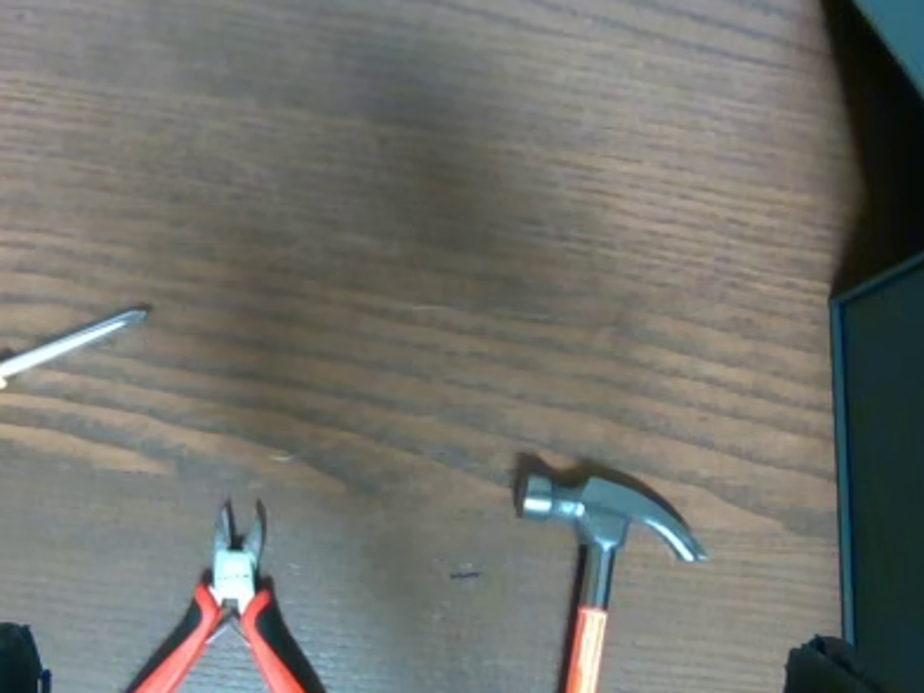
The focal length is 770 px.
### If a cover slid in from the right edge of the image, would the hammer at <595, 597> be hidden before or after the pliers at <286, 689>?
Before

### Explaining to a person looking back at the camera: is the pliers at <286, 689> on their right or left relative to the hammer at <595, 597>?
Right

